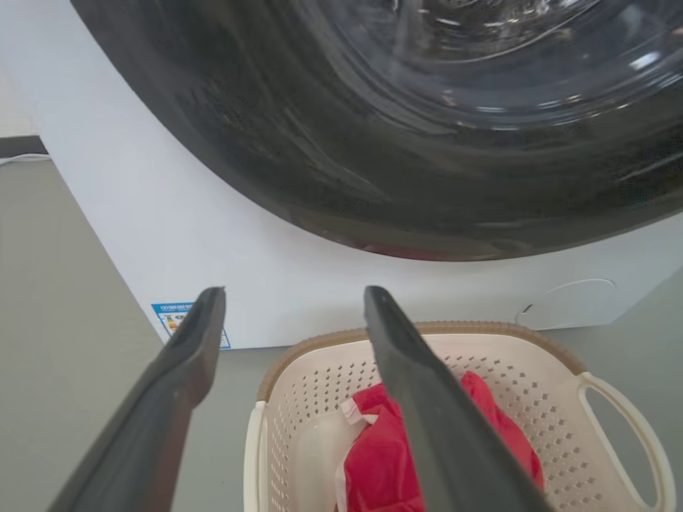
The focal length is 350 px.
From where the picture was taken, the spot at 377,126 is about 225 mm away.
The picture puts the spot at 499,46 at a depth of 234 mm.
The vector from the spot at 338,461 to the spot at 272,341 has a length of 158 mm.
The distance between the lens and the spot at 338,461 is 378 mm.
Depth comparison of the spot at 47,52 and the spot at 117,160: the farther is the spot at 117,160.
The camera is separated from the spot at 272,341 by 440 mm.
Along the camera's viewing axis, the spot at 331,122 is 214 mm out.
